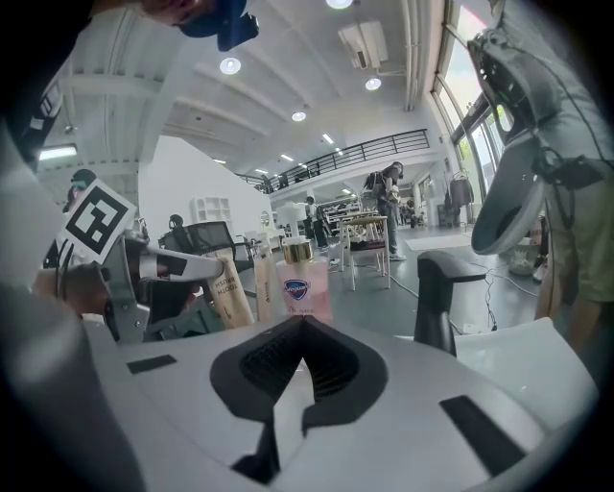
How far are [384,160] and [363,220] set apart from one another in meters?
4.69

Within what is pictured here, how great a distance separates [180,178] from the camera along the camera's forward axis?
8.383ft

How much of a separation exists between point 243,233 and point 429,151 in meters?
6.54

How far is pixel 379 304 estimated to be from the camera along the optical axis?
1.07 metres

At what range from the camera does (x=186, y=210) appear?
2.67 metres

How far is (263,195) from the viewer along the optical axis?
16.734 ft

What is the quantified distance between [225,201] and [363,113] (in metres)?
5.87

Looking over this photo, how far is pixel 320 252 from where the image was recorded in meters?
3.49

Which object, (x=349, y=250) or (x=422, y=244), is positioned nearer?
(x=349, y=250)

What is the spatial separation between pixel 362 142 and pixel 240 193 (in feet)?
15.77

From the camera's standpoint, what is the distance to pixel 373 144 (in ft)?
14.83

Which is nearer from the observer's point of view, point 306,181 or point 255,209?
point 255,209

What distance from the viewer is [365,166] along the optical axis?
4.67m

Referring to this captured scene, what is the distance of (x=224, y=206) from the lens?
11.726 ft

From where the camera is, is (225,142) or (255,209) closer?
(255,209)

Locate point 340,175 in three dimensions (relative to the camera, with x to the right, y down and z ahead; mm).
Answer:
(1294, -2619, 5204)

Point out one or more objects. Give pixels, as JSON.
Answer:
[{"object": "pink bottle", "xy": [299, 283]}]

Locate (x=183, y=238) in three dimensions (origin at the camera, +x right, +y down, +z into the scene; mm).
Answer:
(-1403, -55, 1374)
